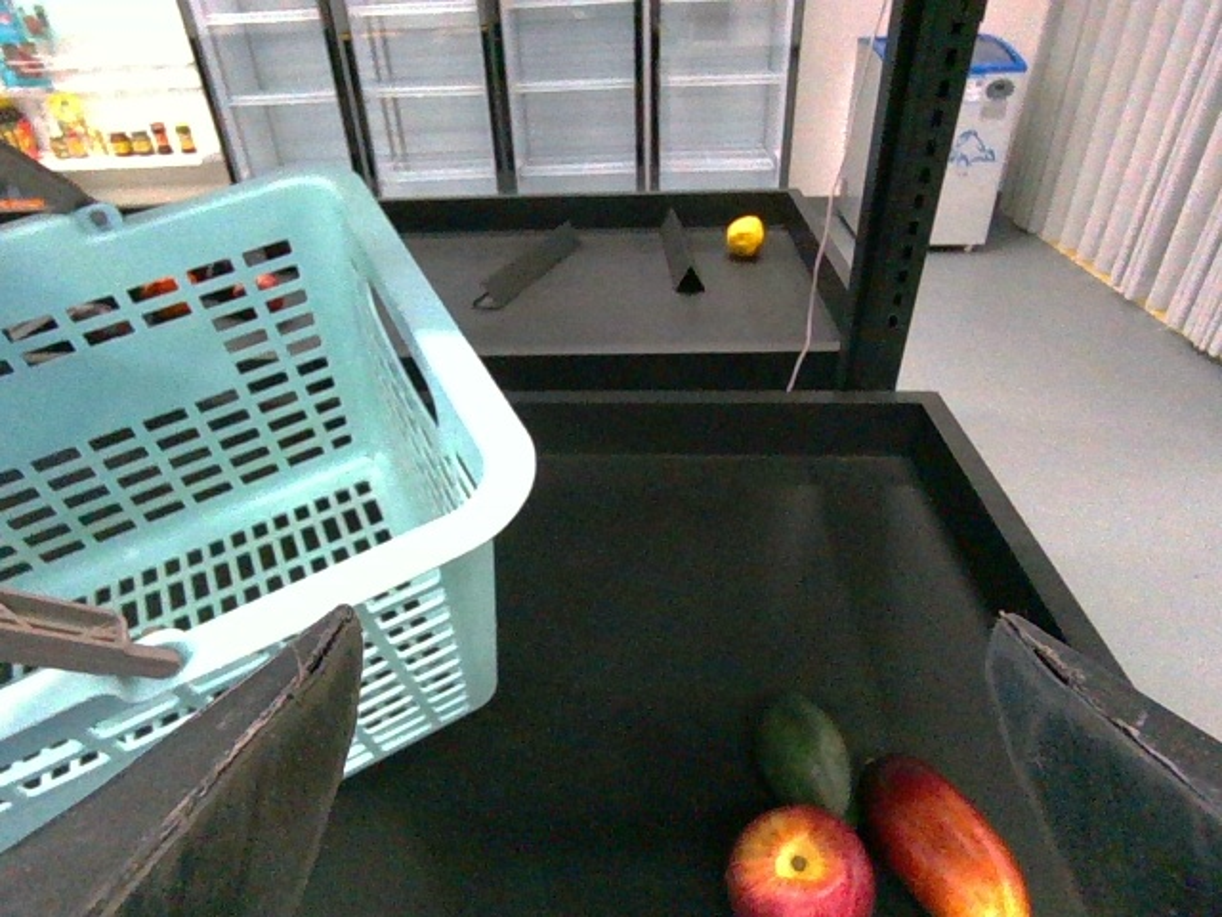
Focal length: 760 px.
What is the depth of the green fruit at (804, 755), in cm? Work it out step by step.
True size ≈ 6.1 cm
Opposite edges: (755, 755), (848, 755)
Apparent size = 848 − 755 = 93 px
Distance = focal length × true size ÷ apparent size = 760 × 6.1 ÷ 93 = 49.8 cm
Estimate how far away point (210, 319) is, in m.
0.42
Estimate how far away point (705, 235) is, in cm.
148.3
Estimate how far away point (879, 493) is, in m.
0.80
